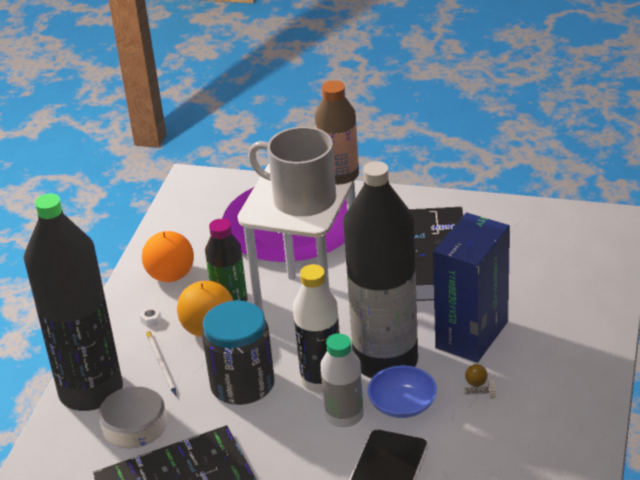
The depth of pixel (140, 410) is 180 centimeters.
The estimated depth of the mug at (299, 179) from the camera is 178 centimeters.
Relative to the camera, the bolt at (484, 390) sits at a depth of 182 centimeters.
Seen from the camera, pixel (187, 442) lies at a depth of 178 centimeters.
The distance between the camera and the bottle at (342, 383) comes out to 175 centimeters.
